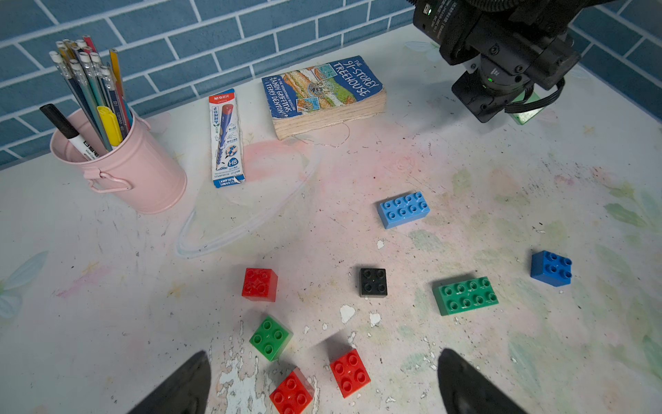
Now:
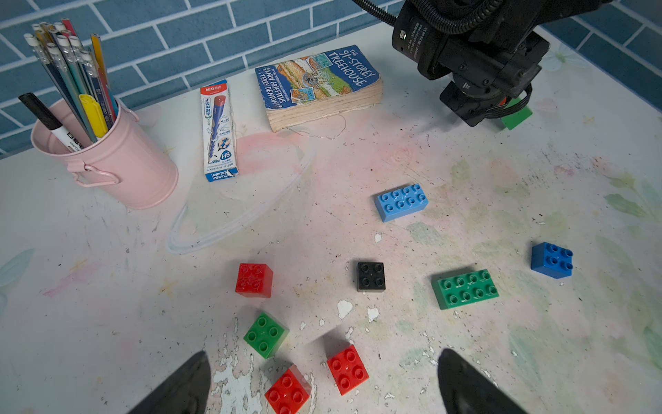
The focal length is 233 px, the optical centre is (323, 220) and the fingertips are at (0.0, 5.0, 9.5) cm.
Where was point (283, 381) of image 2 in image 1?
[287, 383]
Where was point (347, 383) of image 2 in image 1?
[349, 386]
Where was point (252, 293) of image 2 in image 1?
[258, 297]
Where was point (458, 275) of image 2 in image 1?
[458, 282]
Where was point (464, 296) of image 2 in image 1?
[464, 302]
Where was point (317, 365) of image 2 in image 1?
[320, 368]
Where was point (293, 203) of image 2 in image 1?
[298, 210]
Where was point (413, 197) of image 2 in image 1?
[415, 205]
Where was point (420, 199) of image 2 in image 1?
[422, 207]
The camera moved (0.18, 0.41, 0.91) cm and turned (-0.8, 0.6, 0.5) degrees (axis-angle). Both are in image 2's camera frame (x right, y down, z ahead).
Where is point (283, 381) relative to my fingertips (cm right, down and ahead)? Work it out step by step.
Same point in image 1: (287, 383)
Lens distortion: small
With the camera's turn undone = (287, 383) rotated by (0.8, -0.6, -0.5) degrees = (286, 379)
Parallax in x = 286 - 283 = 3 px, too small to triangulate
Estimated depth ~ 22.9 cm
Right of the camera ~ -4.0 cm
Down from the camera ~ 14.7 cm
Offset = (right, down, depth) - fingertips = (-4.0, 14.7, 22.9) - (0.0, 5.0, 9.5) = (-4.0, 9.7, 13.4) cm
Would closing now pinch that exact spot? no
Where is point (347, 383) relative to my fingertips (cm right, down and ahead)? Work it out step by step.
Same point in image 1: (349, 386)
Lens distortion: small
With the camera's turn undone = (349, 386) rotated by (0.8, -0.6, -0.5) degrees = (348, 381)
Parallax in y = 381 - 383 = -2 px, too small to triangulate
Estimated depth ~ 22.7 cm
Right of the camera ~ 2.4 cm
Down from the camera ~ 14.8 cm
Offset = (right, down, depth) - fingertips = (2.4, 14.8, 22.7) - (0.0, 5.0, 9.5) = (2.4, 9.8, 13.2) cm
Would closing now pinch that exact spot? no
